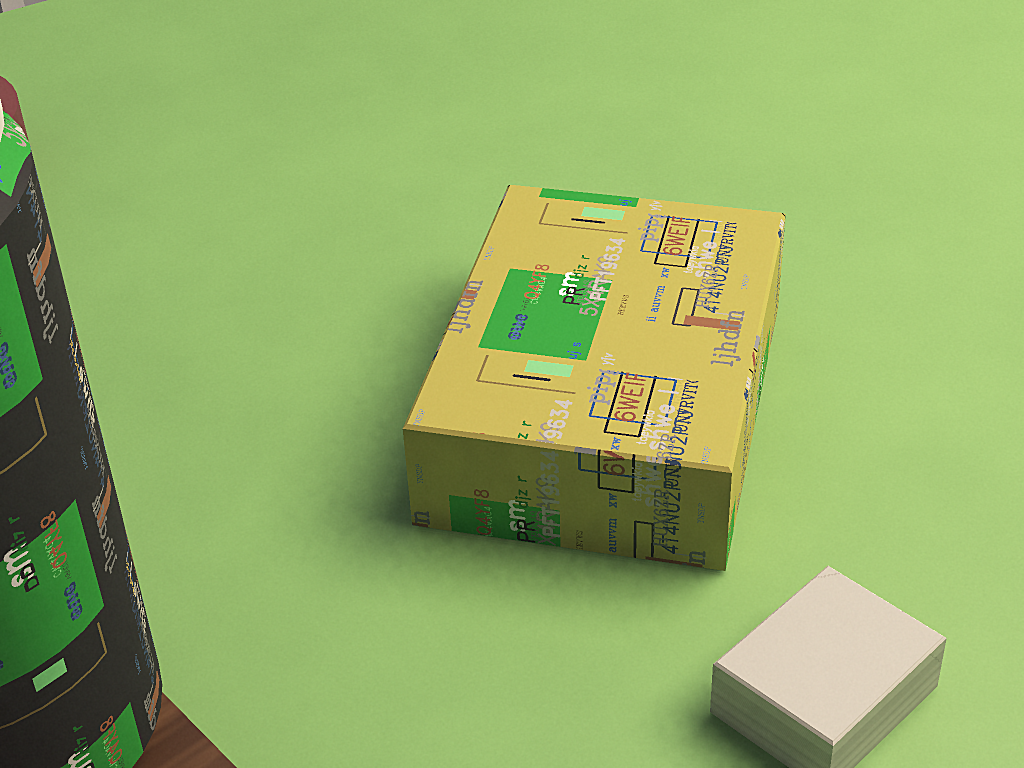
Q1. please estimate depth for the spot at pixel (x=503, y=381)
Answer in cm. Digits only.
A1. 36.2

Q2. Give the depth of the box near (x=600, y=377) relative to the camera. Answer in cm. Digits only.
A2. 36.2

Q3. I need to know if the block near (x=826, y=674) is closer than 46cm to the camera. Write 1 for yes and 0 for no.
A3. 1

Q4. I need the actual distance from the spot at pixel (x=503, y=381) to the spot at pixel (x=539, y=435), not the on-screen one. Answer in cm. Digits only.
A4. 1.9

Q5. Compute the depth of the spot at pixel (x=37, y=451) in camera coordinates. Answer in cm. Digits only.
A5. 26.4

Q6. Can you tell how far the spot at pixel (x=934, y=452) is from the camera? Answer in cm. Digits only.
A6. 38.4

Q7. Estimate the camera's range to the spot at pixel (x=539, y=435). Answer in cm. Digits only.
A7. 34.9

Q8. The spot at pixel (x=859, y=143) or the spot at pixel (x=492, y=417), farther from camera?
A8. spot at pixel (x=859, y=143)

